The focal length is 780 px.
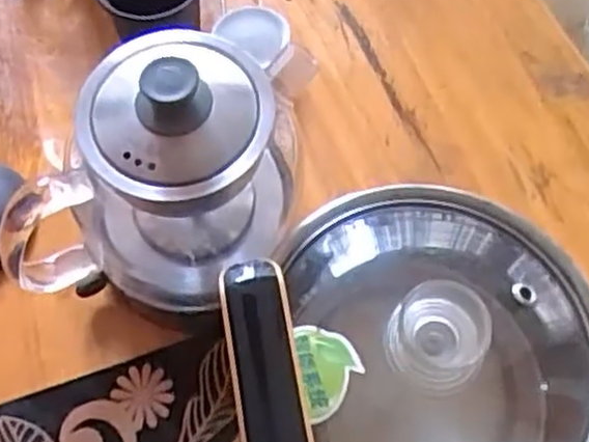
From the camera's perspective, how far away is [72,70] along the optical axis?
55.1 cm

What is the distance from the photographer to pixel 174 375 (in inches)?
17.93

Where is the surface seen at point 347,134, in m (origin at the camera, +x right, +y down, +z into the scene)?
(0.038, -0.063, 0.559)

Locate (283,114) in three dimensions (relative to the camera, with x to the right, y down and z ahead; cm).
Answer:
(-0.6, -5.8, 41.5)

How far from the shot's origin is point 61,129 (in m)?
0.539

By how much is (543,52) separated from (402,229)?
252mm

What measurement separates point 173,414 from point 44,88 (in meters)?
0.252

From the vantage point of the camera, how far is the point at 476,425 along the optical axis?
41.4 cm

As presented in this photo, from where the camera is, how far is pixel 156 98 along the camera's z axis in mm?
337

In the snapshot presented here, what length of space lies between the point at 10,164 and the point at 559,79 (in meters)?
0.392

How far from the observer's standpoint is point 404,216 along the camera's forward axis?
398mm

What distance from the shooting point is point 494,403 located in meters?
0.413

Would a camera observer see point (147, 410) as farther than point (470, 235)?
Yes

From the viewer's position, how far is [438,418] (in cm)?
41.2

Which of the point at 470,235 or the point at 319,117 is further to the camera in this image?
the point at 319,117

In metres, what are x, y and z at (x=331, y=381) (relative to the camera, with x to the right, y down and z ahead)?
(0.016, 0.068, 0.345)

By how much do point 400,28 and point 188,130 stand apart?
0.939 feet

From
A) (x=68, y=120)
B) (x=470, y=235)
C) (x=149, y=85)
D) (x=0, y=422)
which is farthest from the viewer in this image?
(x=68, y=120)

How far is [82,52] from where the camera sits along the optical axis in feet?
1.830

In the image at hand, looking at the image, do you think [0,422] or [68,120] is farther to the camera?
[68,120]

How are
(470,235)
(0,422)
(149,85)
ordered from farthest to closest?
1. (0,422)
2. (470,235)
3. (149,85)

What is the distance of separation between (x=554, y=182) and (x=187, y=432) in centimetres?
28.4
